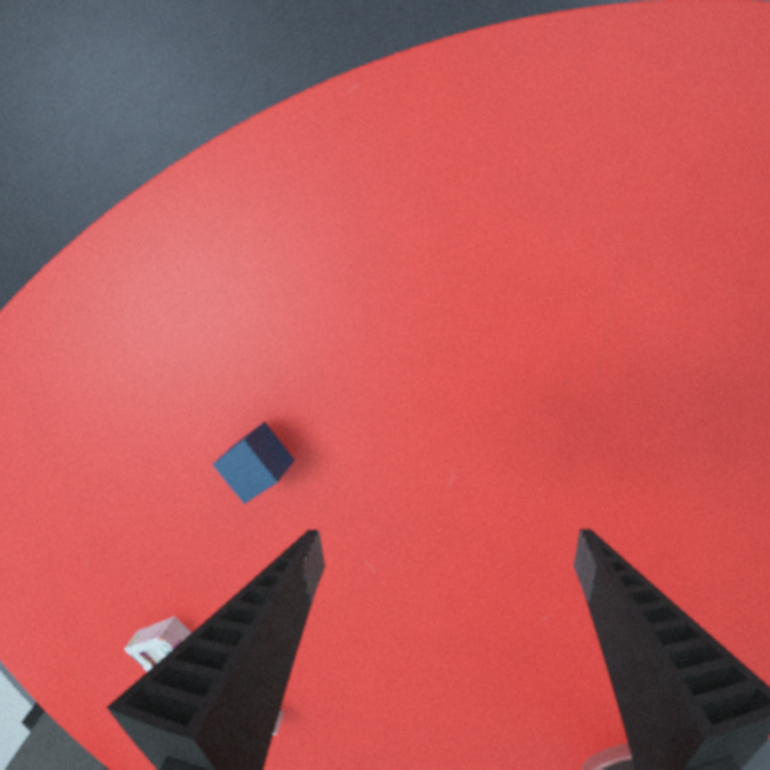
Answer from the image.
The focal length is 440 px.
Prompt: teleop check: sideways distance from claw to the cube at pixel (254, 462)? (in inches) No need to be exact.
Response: 4 inches left

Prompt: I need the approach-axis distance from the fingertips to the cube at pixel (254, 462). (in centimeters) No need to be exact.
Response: 8 centimeters

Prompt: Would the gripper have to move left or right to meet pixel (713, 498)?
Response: right

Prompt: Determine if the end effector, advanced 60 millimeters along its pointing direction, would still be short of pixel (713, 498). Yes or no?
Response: yes

